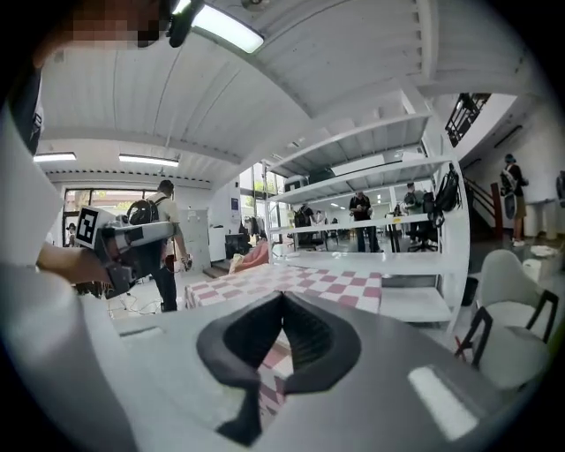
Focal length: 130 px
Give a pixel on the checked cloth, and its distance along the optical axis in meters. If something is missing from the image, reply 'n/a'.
318,282, 0.6 m
